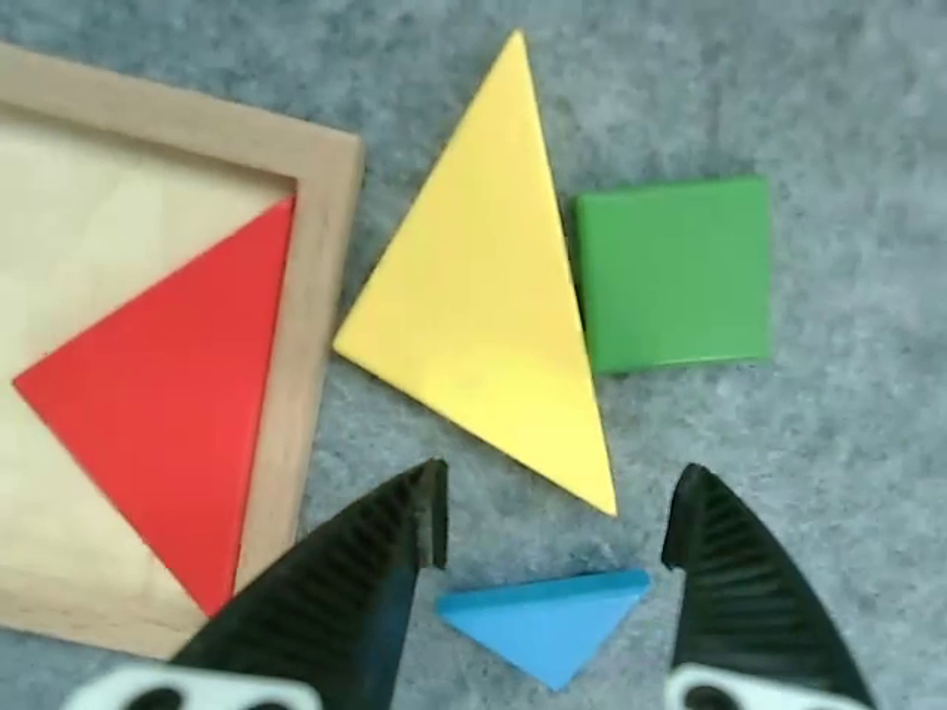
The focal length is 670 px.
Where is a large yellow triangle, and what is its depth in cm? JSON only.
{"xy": [489, 327], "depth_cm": 13.0}
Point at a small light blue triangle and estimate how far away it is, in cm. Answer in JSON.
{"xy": [548, 623], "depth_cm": 14.7}
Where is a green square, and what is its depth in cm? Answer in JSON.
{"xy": [673, 272], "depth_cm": 12.7}
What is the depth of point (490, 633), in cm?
14.8
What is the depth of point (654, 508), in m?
0.149
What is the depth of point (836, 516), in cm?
15.0
